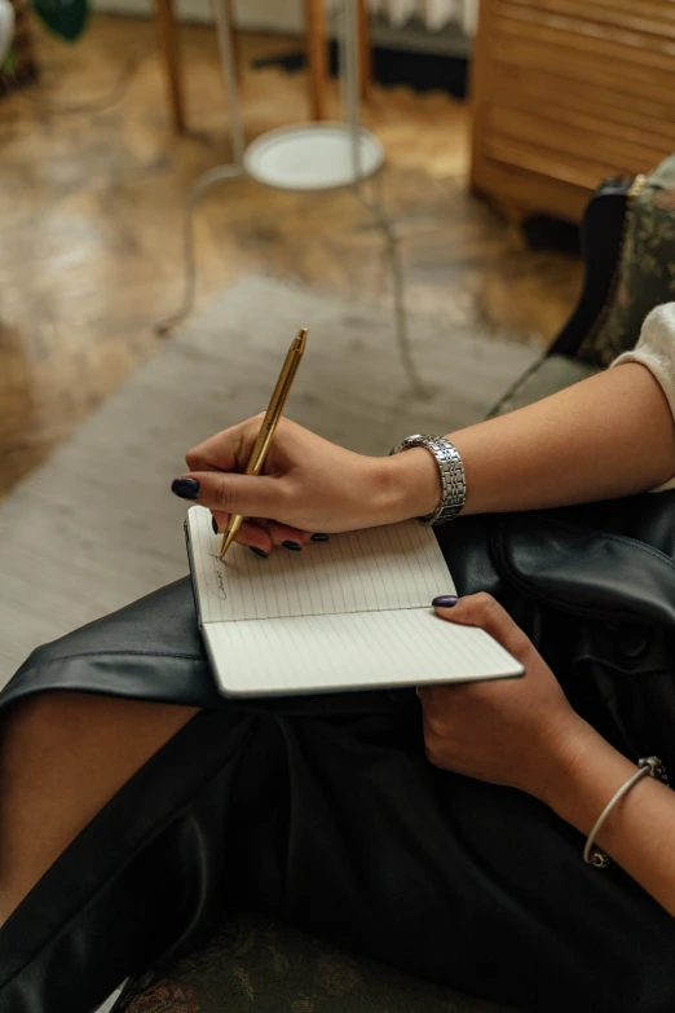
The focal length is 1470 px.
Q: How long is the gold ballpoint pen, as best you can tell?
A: 12.9 centimeters
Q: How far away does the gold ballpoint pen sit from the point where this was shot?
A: 78.3 centimeters
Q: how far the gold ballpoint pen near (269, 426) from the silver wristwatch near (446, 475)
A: 10.8 centimeters
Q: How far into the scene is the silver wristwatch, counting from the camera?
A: 82.3 centimeters
